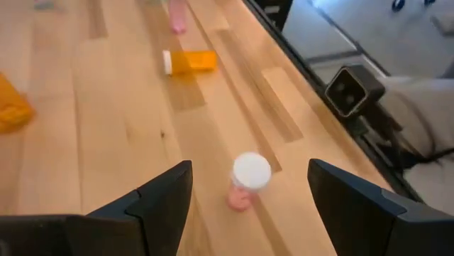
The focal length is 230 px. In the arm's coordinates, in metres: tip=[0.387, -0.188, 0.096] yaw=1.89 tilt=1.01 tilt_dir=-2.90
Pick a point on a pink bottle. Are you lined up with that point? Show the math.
Pink bottle: pixel (247, 180)
Going straight down, the gripper lands at: (226, 229)
Gap right in the image ≈ 0.006 m
Gap up in the image ≈ 0.015 m
Image right, in the arm's axes = (cos(yaw), sin(yaw)) = (cos(1.89), sin(1.89)) = (-0.314, 0.949)
Image up, in the arm's axes = (-sin(yaw), cos(yaw)) = (-0.949, -0.314)
Move = gap right × image right + gap up × image up = 0.006 × (-0.314, 0.949) + 0.015 × (-0.949, -0.314) = (-0.016, 0.001) m
Goal = tip + move = (0.387, -0.188) + (-0.016, 0.001) = (0.371, -0.187) m
Distance to move = √((-0.016)² + 0.001²) = 0.016 m
Lined up (within 0.02 m)? 0.016 < 0.02, so yes
